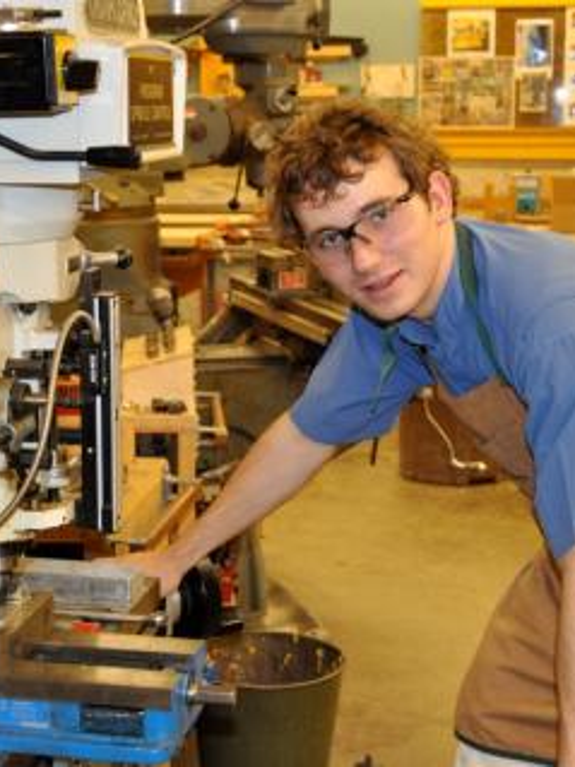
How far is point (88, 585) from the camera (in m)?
1.412
